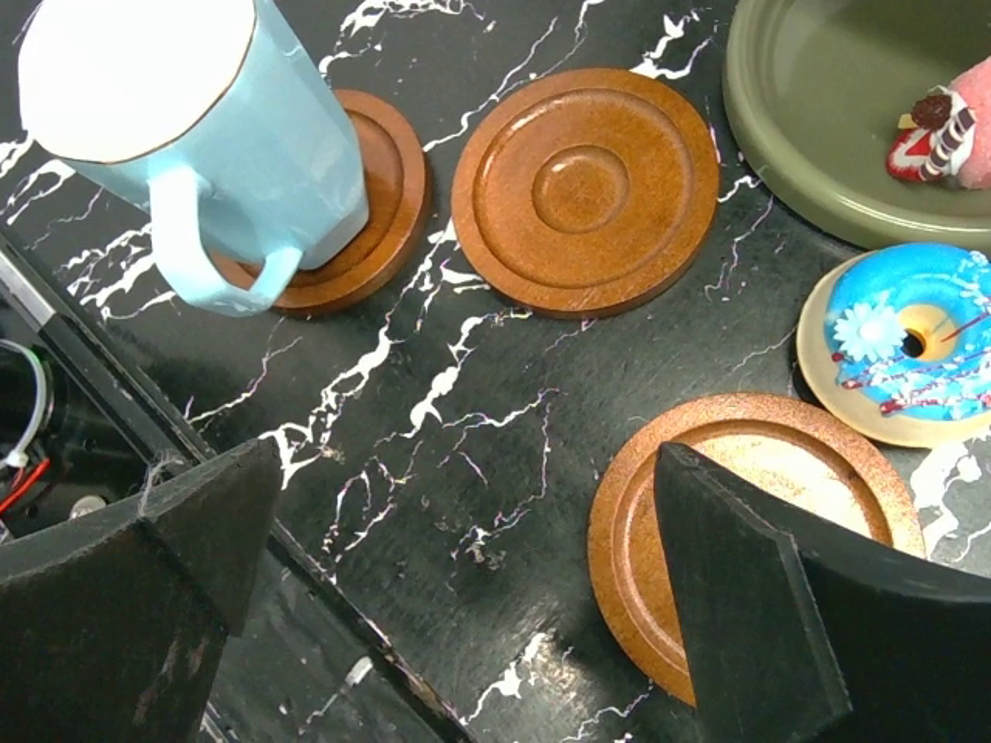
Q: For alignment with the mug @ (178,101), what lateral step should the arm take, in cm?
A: 8.2 centimeters to the left.
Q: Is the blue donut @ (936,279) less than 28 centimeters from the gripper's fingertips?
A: Yes.
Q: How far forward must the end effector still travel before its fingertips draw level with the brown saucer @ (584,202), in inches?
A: 5.9 inches.
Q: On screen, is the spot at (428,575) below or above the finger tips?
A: Below.
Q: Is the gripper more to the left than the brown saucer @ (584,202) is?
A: Yes.
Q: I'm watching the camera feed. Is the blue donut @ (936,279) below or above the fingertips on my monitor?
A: Above.
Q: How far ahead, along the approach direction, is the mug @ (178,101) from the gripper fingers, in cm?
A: 10.2 centimeters.
